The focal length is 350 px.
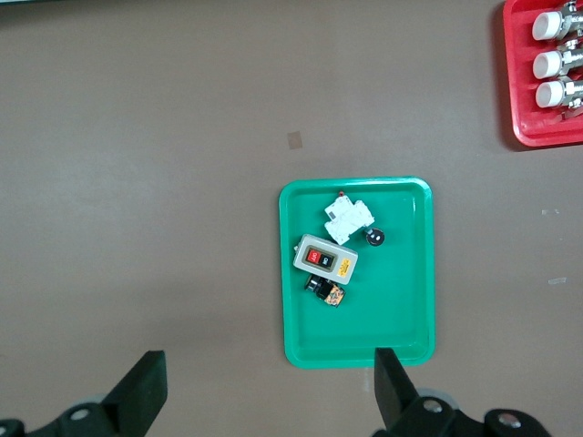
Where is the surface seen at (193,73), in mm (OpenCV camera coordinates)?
(-179, -265, 623)

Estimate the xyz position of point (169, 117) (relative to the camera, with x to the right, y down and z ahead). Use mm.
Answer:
(-222, -187, 628)

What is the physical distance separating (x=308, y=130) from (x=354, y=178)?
0.119 metres

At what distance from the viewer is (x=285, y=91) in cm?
62.3

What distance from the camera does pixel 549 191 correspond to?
62.5 centimetres

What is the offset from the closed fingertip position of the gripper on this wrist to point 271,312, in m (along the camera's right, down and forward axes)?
(-0.032, 0.102, 0.479)

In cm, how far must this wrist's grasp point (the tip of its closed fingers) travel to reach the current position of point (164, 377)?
4.8

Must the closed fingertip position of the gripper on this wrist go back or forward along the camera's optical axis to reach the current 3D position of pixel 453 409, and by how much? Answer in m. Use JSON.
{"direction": "back", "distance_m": 0.061}

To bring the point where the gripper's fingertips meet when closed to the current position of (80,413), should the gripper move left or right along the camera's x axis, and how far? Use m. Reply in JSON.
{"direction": "left", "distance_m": 0.052}

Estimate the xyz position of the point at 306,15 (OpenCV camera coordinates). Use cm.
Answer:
(2.1, -36.3, 61.5)

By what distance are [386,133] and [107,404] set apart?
1.960ft

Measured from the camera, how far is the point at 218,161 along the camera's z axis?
631 mm

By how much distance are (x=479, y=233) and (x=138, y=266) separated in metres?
0.622

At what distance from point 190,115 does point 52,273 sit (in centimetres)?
38.9

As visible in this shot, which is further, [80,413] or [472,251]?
[472,251]

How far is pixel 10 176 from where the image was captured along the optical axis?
63.8cm

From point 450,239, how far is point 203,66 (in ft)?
1.767

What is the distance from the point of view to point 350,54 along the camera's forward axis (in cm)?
61.7

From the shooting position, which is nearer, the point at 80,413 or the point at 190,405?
the point at 80,413

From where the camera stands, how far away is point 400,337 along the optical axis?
64.0 centimetres

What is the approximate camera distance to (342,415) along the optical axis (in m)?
0.651

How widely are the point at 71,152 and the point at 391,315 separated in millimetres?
650

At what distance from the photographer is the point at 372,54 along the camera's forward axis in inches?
24.28

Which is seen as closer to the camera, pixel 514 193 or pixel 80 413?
pixel 80 413

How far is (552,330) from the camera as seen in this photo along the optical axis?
63.7cm
